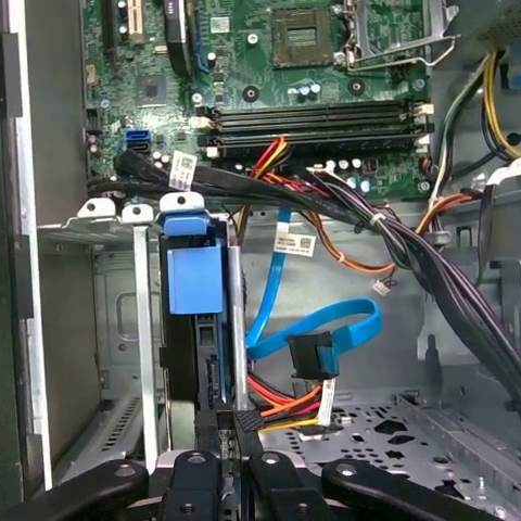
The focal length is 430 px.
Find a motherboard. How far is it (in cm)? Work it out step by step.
Position in the image: (204, 78)
Edges: (86, 99), (426, 99)
Apparent size = 426 - 86 = 340 px
Physical size ~ 24.0 cm
Distance = focal length * physical size / apparent size = 430 * 24.0 / 340 = 30.4 cm
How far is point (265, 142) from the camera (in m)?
0.29
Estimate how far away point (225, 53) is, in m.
0.31
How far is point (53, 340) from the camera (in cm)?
22.9
